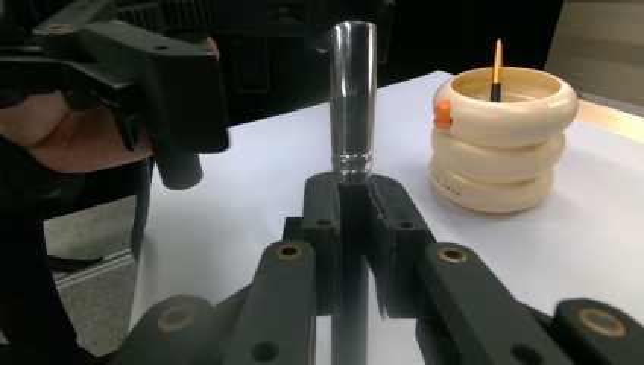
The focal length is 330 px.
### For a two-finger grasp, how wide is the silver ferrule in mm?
About 11 millimetres

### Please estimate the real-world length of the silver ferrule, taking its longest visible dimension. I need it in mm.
About 39 millimetres

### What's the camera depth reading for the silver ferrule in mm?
About 80 millimetres

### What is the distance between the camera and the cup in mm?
About 237 millimetres

